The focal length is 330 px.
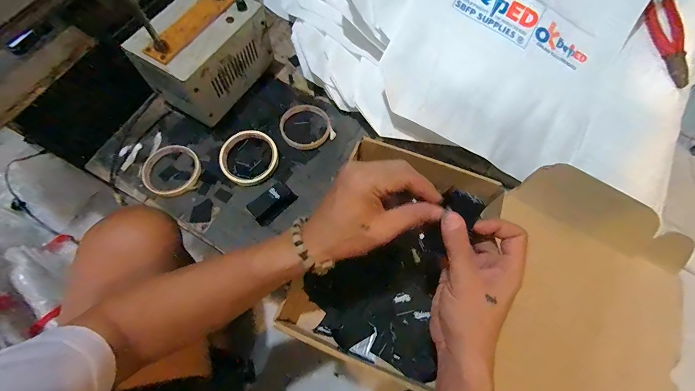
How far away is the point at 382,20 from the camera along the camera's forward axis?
47.6cm

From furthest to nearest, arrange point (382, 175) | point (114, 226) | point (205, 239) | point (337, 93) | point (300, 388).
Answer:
1. point (300, 388)
2. point (337, 93)
3. point (205, 239)
4. point (114, 226)
5. point (382, 175)

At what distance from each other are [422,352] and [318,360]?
0.430m

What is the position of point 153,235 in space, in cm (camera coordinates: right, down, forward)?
(-25.5, 5.3, 42.9)

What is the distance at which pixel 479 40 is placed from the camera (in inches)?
19.19

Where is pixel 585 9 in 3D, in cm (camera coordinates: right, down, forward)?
(37.7, -29.4, 51.6)

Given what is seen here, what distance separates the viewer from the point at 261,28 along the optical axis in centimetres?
51.6

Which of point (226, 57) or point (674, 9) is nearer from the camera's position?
point (226, 57)

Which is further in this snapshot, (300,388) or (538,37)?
(300,388)

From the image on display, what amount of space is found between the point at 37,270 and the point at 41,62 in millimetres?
402

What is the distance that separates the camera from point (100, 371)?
0.918 ft

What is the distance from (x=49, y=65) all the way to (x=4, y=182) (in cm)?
59.3

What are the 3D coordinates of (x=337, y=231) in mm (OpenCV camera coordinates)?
(-9, 32, 291)

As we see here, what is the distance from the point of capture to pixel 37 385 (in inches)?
9.56

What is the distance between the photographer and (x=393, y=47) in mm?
471

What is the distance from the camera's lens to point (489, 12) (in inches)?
19.51

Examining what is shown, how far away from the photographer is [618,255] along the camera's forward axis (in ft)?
1.433

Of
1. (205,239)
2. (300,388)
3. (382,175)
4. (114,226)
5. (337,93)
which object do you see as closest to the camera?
(382,175)

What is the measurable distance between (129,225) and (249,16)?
337 millimetres

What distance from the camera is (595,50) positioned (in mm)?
511

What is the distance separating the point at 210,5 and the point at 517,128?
1.577 feet

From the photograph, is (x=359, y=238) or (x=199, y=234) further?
(x=199, y=234)

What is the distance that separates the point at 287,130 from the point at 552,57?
0.426m
